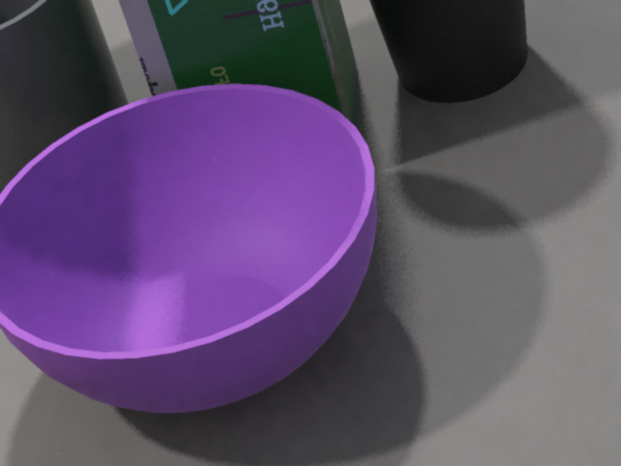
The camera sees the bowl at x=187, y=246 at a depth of 0.729 m.
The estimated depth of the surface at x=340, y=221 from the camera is 0.696 m.
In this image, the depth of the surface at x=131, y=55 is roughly 0.854 m.
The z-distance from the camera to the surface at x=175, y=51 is 0.714 m.
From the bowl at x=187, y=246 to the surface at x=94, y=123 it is 0.058 m.
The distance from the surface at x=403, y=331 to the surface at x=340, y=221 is 0.047 m.
